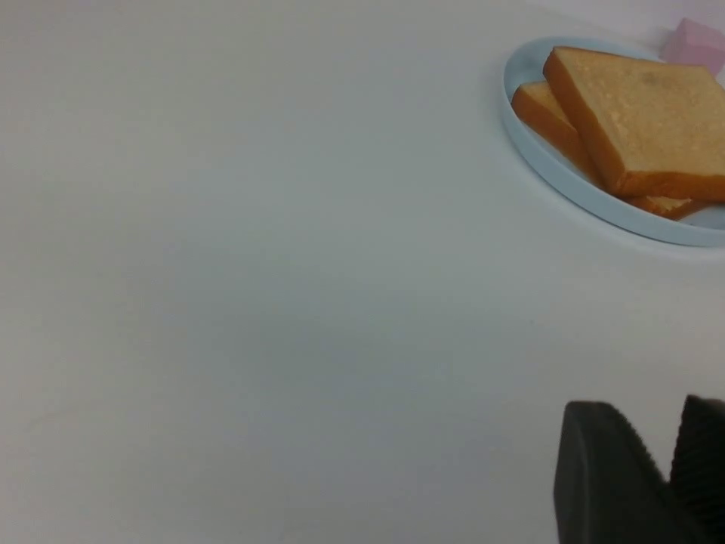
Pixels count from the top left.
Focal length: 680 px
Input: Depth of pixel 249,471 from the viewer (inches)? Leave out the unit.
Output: 9
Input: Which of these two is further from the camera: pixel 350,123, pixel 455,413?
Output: pixel 350,123
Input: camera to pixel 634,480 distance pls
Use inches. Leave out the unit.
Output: 4
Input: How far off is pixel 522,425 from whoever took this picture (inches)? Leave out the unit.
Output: 10
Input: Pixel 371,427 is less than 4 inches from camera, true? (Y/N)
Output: N
